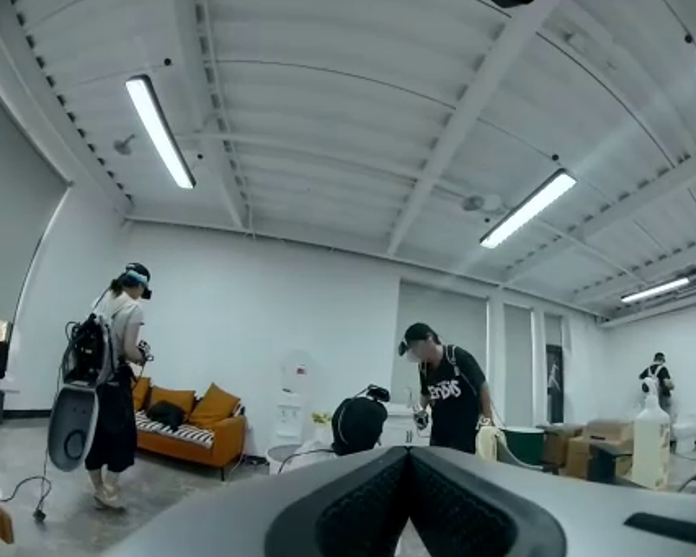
Please give distance of the spot at pixel (574, 151) from the orange sofa at pixel (195, 417). -> 420 cm
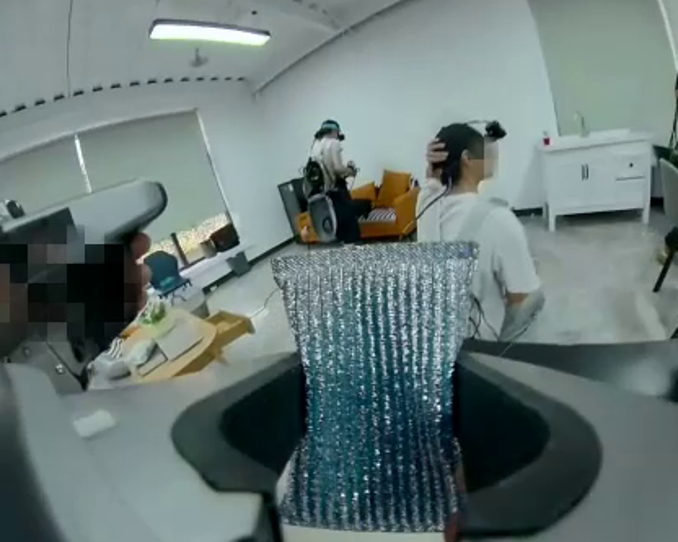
Please give distance of the spot at pixel (364, 202) from the spot at pixel (300, 202). -> 123 cm
